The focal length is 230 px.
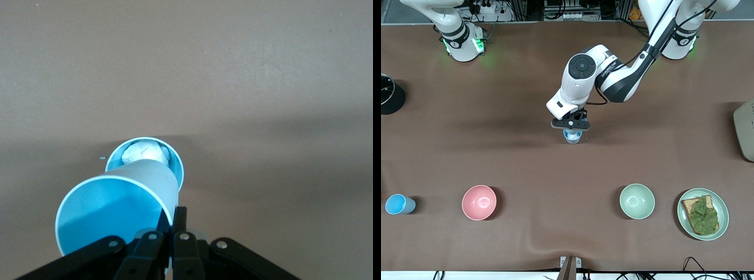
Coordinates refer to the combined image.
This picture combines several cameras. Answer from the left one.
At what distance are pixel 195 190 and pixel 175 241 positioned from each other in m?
0.20

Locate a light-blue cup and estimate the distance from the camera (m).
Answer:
(110, 210), 0.175 m

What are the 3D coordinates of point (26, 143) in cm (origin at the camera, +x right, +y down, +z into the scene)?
(-20.3, 0.1, 28.0)

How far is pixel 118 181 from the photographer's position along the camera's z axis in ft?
0.62

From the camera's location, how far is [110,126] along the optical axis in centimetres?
29.0

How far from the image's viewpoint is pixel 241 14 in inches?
11.32

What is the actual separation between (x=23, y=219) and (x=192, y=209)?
22.5 centimetres

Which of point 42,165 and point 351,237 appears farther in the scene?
point 351,237

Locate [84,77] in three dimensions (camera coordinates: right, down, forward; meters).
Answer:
(-0.128, -0.080, 0.276)

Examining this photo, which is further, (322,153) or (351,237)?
(351,237)

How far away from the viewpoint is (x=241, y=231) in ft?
1.11

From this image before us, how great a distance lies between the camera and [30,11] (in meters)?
0.26

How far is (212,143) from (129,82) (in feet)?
0.44

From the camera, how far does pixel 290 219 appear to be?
34.5cm

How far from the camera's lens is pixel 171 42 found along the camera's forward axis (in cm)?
28.2

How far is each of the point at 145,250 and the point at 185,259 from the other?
2.2 centimetres

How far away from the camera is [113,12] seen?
0.882 feet

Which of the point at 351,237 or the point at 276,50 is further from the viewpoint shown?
the point at 351,237
